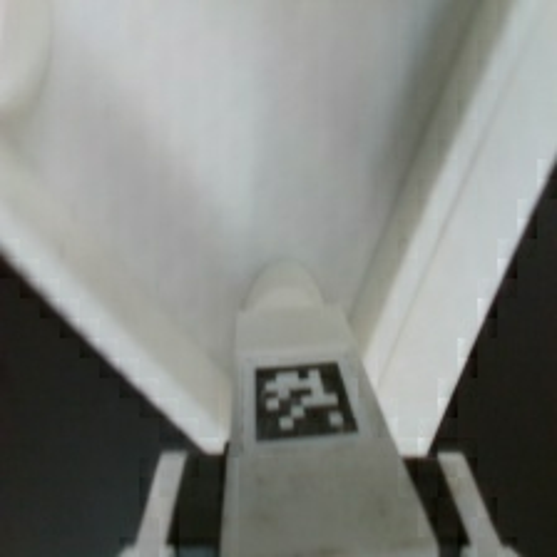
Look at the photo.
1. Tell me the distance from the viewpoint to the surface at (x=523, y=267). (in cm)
15.0 centimeters
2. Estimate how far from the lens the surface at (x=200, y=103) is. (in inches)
5.5 inches
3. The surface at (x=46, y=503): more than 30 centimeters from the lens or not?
no
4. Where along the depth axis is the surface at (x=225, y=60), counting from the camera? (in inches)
5.4 inches
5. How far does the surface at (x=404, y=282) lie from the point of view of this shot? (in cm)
12.2 centimeters
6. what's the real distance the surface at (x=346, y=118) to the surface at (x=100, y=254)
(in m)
0.092 meters
